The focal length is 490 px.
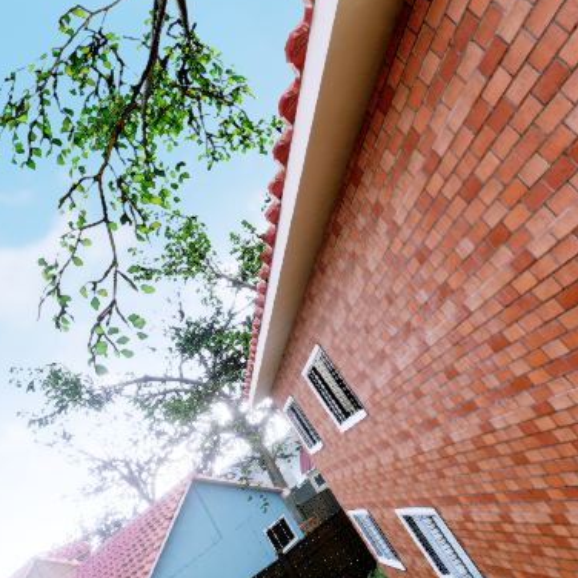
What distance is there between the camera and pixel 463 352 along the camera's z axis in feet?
15.6

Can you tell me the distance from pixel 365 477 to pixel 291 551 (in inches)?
374

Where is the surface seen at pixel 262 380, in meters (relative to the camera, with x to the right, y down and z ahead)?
(-0.63, 2.13, 11.68)

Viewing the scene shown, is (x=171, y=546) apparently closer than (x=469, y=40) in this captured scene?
No

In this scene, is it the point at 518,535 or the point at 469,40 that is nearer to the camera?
the point at 469,40

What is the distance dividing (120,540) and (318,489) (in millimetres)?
34282

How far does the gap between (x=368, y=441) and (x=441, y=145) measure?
6237mm

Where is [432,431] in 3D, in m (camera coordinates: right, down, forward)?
(1.79, 1.75, 6.20)

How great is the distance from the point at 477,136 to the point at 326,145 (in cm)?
134

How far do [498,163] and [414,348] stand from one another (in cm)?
272

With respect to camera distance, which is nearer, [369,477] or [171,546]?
[369,477]

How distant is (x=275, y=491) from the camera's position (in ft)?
89.6

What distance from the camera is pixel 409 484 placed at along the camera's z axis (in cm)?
790

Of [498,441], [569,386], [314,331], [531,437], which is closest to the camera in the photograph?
[569,386]

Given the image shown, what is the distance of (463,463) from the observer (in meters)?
5.92

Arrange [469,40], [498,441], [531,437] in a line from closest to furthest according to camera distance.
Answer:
[469,40]
[531,437]
[498,441]

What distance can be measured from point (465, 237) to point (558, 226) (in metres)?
0.85

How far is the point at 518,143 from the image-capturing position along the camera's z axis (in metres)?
3.05

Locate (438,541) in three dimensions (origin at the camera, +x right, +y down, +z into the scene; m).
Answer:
(2.55, 4.28, 8.54)

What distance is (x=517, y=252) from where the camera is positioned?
352cm

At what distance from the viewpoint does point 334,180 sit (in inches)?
193

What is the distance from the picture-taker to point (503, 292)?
3855mm

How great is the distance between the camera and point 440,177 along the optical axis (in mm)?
3800
